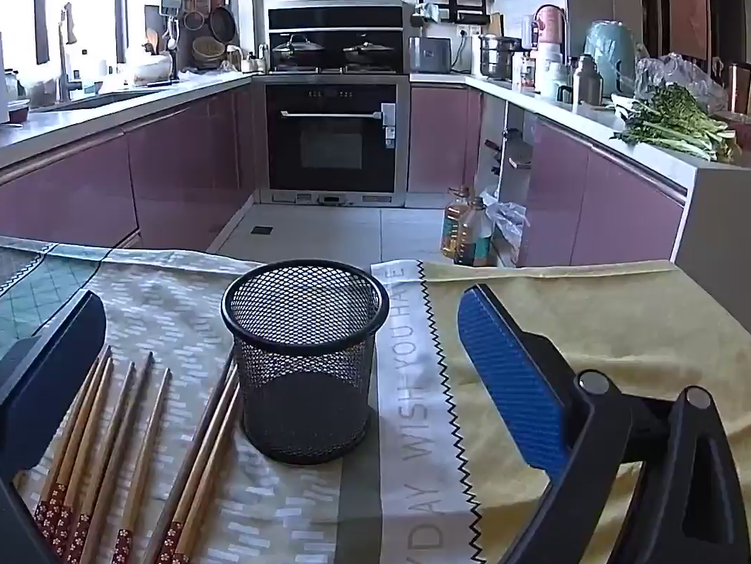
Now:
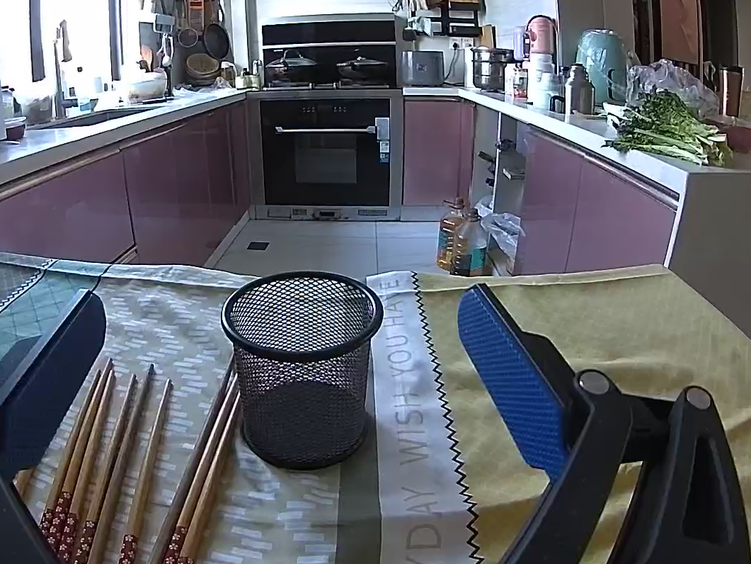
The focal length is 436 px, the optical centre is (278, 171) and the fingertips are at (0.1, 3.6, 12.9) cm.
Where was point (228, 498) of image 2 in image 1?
[226, 492]
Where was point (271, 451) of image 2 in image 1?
[270, 445]
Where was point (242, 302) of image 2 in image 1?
[244, 291]
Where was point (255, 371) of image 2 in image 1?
[256, 362]
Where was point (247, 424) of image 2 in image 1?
[247, 416]
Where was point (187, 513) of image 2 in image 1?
[184, 507]
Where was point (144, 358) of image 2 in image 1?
[143, 346]
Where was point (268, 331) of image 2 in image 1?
[268, 321]
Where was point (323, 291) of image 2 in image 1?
[327, 280]
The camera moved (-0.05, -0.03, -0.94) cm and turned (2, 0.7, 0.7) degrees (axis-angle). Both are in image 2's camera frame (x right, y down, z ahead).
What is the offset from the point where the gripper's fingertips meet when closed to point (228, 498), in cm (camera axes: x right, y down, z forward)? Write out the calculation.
In image 1: (226, 492)
Lens distortion: too large to triangulate
Estimated depth ≈ 19.5 cm
Right of the camera ≈ -2.9 cm
Down from the camera ≈ 18.5 cm
From the fingertips = (right, down, depth) - fingertips = (-2.9, 18.5, 19.5) - (0.1, 3.6, 12.9) = (-3.0, 14.9, 6.6) cm
Between the fingers? no
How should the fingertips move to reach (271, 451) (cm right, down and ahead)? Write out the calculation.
In image 1: (270, 445)
Lens distortion: too large to triangulate
Estimated depth ≈ 22.0 cm
Right of the camera ≈ -0.4 cm
Down from the camera ≈ 16.6 cm
From the fingertips = (right, down, depth) - fingertips = (-0.4, 16.6, 22.0) - (0.1, 3.6, 12.9) = (-0.5, 13.0, 9.1) cm
Between the fingers? no
